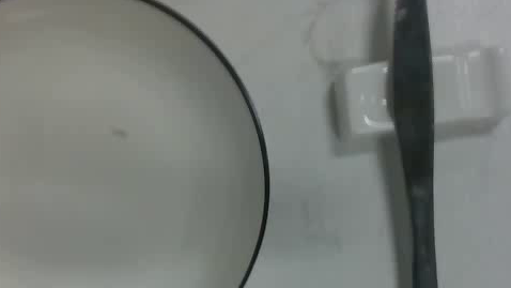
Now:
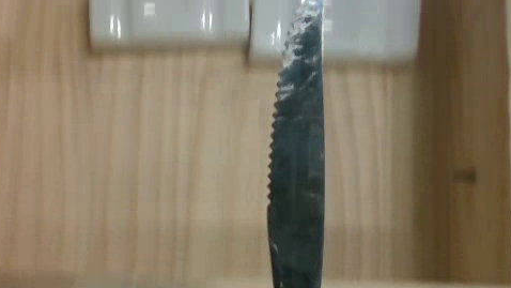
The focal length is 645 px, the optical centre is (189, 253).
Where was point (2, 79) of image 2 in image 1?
out of view
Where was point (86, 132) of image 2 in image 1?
out of view
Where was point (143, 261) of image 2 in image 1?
out of view
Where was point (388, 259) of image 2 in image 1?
out of view
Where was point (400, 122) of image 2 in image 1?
out of view
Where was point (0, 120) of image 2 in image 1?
out of view
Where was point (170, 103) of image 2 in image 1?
out of view
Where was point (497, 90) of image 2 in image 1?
out of view
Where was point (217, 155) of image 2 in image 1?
out of view
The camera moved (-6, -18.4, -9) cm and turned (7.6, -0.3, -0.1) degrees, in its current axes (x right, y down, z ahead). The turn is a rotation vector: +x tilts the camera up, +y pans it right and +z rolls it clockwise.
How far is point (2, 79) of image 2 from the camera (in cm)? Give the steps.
In image 1: out of view, so can't triangulate
Estimated depth ≈ 44.5 cm
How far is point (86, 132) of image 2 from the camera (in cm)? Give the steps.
In image 1: out of view, so can't triangulate
Estimated depth ≈ 43.7 cm
